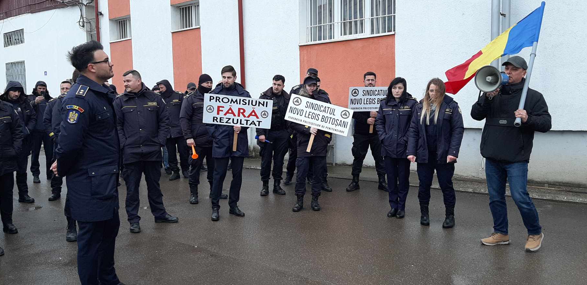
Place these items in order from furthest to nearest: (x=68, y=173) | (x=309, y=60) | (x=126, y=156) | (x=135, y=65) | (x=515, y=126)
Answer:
1. (x=135, y=65)
2. (x=309, y=60)
3. (x=126, y=156)
4. (x=515, y=126)
5. (x=68, y=173)

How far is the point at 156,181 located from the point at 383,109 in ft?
10.8

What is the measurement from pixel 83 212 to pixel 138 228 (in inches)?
102

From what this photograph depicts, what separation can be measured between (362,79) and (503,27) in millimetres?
3048

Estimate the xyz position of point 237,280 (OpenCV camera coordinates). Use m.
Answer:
(-0.51, 1.25, 4.46)

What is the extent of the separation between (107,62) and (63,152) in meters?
0.79

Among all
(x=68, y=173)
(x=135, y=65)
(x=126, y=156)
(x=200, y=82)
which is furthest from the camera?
(x=135, y=65)

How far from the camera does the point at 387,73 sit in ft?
32.7

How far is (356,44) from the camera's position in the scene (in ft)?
34.3

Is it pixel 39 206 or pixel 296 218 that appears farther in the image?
pixel 39 206

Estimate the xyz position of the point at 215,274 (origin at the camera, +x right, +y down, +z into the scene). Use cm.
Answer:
(-74, 124, 463)

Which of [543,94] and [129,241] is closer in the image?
[129,241]

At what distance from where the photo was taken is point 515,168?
5.06m

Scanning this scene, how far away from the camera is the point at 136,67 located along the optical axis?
16297 mm

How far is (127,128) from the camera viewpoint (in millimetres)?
6373

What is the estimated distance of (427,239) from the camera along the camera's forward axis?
18.6 ft

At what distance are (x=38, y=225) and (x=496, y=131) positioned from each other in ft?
19.6

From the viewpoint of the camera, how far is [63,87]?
27.5 feet

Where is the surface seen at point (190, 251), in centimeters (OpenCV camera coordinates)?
(-112, 119, 537)

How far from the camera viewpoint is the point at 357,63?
1046cm

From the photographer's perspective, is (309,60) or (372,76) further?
(309,60)

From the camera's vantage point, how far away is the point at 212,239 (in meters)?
5.82

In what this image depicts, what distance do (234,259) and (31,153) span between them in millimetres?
7404
